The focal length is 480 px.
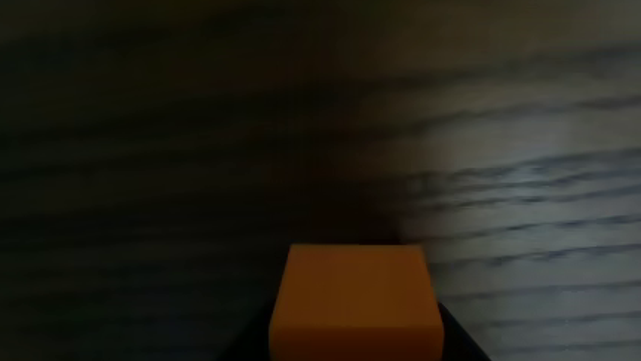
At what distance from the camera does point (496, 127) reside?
91mm

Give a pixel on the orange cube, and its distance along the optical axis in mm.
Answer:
(358, 314), 74 mm

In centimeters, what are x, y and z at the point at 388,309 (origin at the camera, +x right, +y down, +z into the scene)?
(1.1, 2.0, 7.5)

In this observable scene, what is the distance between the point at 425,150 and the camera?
0.306 ft

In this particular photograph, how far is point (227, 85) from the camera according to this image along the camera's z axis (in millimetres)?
90

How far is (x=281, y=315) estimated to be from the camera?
74 millimetres

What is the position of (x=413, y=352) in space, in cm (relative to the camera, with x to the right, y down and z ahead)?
(1.4, 2.5, 7.2)

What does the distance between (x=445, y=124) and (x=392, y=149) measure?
1.1 centimetres

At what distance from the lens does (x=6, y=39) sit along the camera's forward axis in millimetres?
88

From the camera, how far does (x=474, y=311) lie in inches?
4.10

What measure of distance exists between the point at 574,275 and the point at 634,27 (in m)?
0.052

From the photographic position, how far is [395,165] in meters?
0.094

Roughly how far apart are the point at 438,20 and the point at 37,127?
3.07 inches

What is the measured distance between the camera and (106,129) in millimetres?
93

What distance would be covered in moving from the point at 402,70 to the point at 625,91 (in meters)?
0.044
